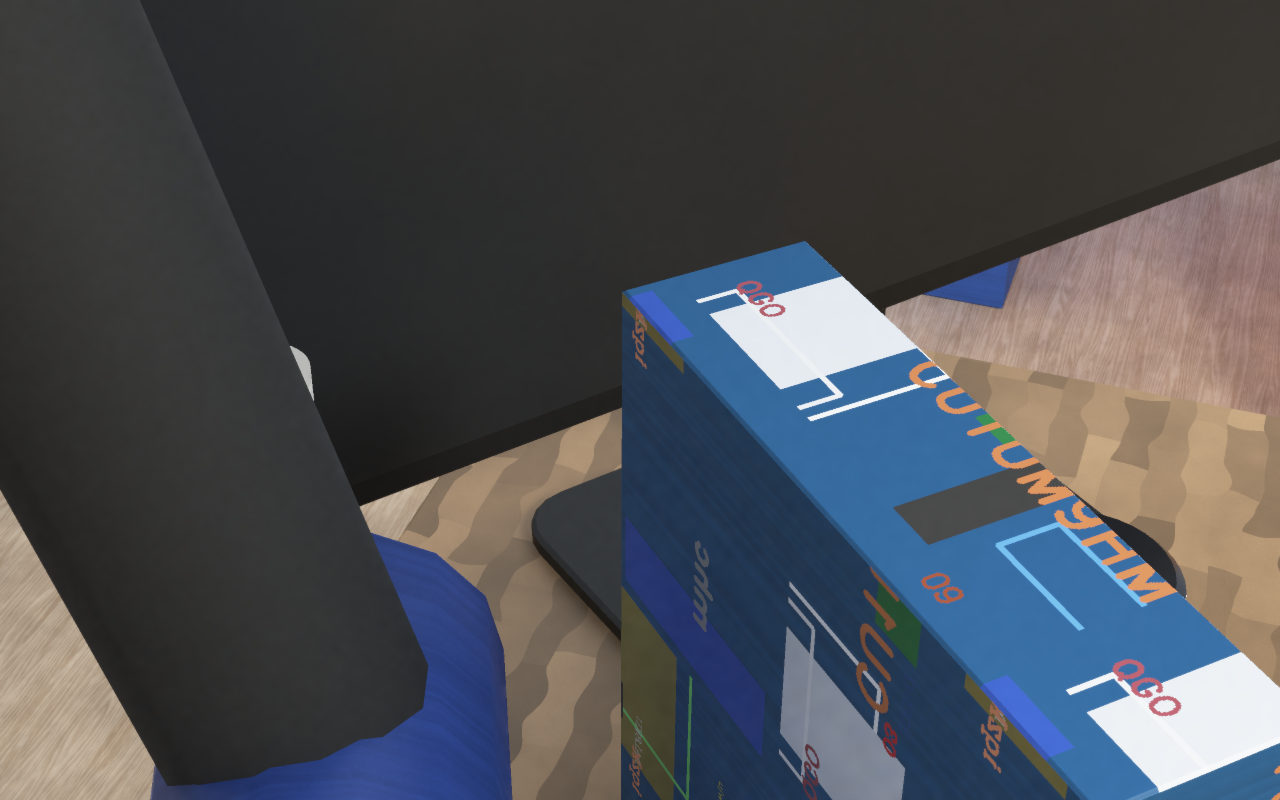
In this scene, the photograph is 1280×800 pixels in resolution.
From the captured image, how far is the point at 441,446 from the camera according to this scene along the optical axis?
78.6 cm

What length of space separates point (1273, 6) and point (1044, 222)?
0.448 ft

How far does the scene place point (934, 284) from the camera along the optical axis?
0.89 m

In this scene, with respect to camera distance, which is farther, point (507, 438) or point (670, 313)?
point (507, 438)

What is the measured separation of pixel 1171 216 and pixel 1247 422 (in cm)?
152.7

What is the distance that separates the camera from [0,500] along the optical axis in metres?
2.07

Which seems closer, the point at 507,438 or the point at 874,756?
the point at 874,756

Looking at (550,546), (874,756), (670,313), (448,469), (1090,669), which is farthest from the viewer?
(550,546)

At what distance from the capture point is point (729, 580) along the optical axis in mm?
536

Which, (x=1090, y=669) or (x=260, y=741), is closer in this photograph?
(x=1090, y=669)

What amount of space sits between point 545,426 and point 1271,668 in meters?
0.32

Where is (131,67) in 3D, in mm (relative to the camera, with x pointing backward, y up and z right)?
(-425, 65, -100)

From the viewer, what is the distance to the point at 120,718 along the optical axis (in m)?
1.83

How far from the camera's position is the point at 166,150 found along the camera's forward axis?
1.429 feet

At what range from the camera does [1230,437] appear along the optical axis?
1015 mm

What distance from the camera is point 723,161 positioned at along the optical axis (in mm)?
790

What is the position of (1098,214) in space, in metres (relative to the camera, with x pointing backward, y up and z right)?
(-0.930, 0.080, 0.197)

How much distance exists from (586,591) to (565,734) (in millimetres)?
76

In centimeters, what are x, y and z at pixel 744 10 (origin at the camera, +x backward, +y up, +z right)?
(-75.8, 13.6, 3.7)

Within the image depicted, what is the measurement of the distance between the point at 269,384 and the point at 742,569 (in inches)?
5.01

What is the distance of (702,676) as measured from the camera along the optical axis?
570 mm

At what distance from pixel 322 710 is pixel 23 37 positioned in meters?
0.18

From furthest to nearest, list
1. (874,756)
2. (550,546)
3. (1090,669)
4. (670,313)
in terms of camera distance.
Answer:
1. (550,546)
2. (670,313)
3. (874,756)
4. (1090,669)
